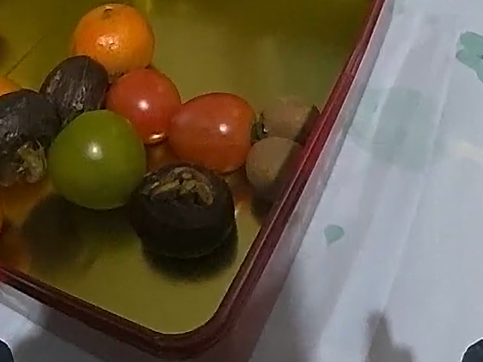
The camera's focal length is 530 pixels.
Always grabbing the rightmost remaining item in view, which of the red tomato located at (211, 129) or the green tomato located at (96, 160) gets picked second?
the green tomato

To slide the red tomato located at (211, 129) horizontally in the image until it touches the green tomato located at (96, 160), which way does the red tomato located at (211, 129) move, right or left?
left

